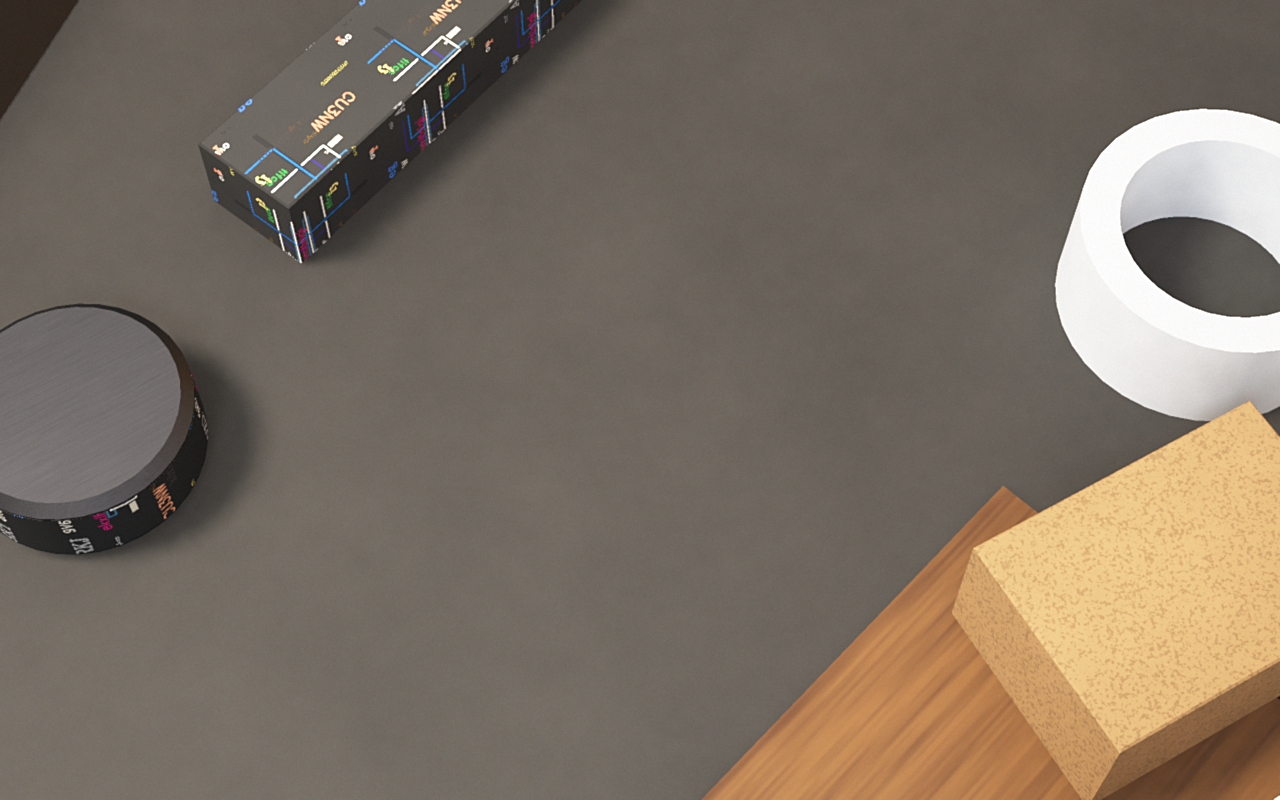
**Question:** Find the distance between point (1279,610) and the camera. [cm] Digits only.
**Answer:** 64.9

**Question:** Measure the straight-line distance from point (906,384) to the can near (94,428). [cm] Digits only.
**Answer:** 28.6

**Question:** Point (1241,591) is how far from point (170,344) (cm)? Digits only.
**Answer:** 36.8

**Question:** How far off is the can near (94,428) from whoever took this picture (cm)? Digits only.
**Answer:** 70.0

